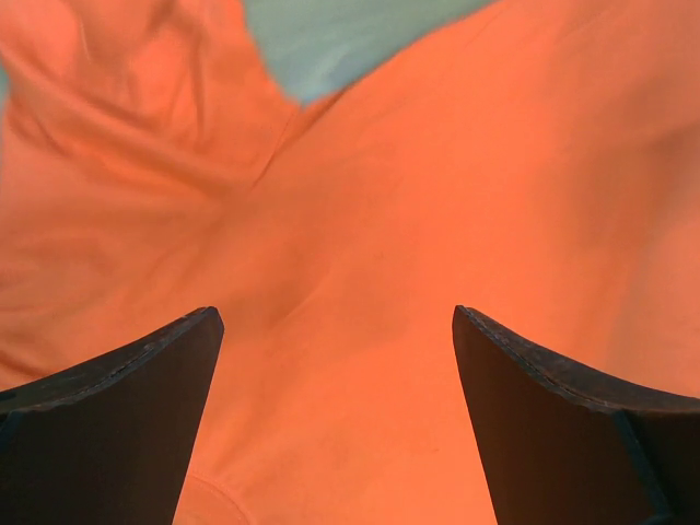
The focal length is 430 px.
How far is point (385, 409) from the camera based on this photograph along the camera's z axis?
11.89 inches

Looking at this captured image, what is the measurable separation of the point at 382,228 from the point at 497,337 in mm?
175

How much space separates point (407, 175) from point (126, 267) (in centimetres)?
17.5

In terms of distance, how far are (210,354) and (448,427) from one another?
24.2 centimetres

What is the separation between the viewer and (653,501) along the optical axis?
0.056 m

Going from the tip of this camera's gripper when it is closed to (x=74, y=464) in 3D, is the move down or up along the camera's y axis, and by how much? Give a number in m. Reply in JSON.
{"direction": "down", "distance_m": 0.017}

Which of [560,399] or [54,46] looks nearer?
[560,399]

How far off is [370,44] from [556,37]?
0.149 meters

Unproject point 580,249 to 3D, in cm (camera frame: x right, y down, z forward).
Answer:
(18.7, -1.5, 34.9)

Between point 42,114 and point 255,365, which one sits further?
point 255,365

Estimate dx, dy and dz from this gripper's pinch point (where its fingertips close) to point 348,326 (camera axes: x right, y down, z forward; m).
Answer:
(0.003, 0.022, 0.131)

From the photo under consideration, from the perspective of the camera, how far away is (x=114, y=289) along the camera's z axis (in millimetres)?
224

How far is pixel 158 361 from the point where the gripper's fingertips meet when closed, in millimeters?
63

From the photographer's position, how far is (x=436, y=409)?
0.320m

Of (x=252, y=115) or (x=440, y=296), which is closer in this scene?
(x=252, y=115)

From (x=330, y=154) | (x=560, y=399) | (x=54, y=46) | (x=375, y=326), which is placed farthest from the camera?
(x=375, y=326)

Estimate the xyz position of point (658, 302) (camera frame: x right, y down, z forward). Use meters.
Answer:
(0.288, 0.032, 0.399)

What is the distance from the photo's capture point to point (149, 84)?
21.5cm

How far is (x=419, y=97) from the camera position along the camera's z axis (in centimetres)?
27.3

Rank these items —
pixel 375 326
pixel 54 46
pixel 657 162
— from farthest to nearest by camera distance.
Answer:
1. pixel 657 162
2. pixel 375 326
3. pixel 54 46

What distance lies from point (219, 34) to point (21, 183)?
4.81 inches

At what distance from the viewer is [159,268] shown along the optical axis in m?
0.231

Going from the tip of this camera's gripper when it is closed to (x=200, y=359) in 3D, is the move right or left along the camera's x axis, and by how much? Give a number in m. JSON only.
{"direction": "left", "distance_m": 0.040}

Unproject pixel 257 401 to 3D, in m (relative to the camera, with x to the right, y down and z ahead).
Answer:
(-0.059, 0.083, 0.265)

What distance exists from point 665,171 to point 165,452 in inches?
17.30

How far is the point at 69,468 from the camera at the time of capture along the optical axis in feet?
0.231

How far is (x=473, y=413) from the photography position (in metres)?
0.128
